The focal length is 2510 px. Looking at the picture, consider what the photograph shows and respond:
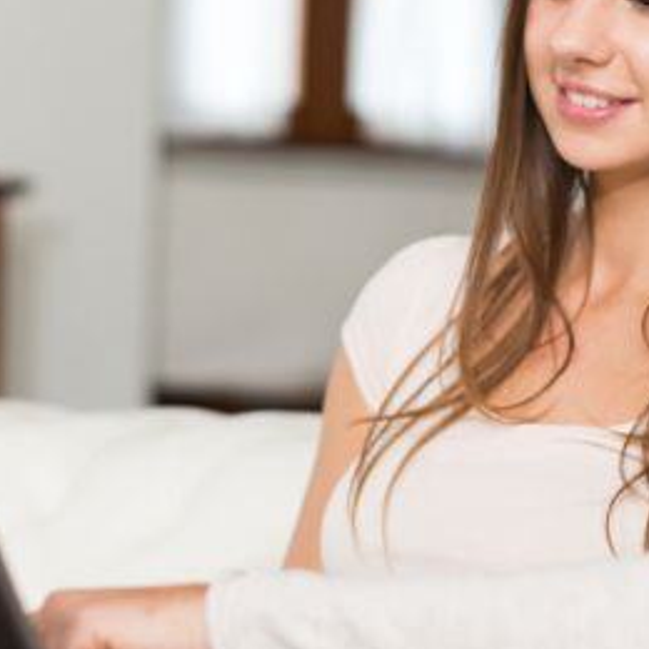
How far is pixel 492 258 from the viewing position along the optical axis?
188 cm

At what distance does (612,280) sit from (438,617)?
772mm

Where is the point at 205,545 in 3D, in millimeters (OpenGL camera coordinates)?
(-96, -179, -2034)

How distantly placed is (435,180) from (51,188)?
4.37ft

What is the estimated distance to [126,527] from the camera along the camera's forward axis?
209cm

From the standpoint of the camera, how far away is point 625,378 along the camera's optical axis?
173 cm

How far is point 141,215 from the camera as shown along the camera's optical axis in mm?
5923

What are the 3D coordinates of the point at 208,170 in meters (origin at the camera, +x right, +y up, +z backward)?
(-0.30, 0.39, -6.39)

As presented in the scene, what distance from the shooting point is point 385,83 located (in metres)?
6.64

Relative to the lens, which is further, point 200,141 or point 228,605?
point 200,141

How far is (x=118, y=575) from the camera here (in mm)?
2047

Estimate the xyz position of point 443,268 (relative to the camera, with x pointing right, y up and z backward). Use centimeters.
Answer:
(9, 4, -190)

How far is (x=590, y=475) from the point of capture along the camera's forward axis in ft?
5.42

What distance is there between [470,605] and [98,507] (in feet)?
3.44

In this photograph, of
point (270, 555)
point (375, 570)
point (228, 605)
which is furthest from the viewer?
point (270, 555)

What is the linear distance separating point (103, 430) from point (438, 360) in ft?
1.63

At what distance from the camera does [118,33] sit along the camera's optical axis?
19.2ft

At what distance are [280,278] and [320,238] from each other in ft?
0.53

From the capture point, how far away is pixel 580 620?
42.4 inches

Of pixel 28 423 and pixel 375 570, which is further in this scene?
pixel 28 423

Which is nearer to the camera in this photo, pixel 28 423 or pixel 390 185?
pixel 28 423

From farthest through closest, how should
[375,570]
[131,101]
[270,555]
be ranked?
[131,101] > [270,555] > [375,570]

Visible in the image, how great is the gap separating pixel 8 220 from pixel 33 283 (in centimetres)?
16
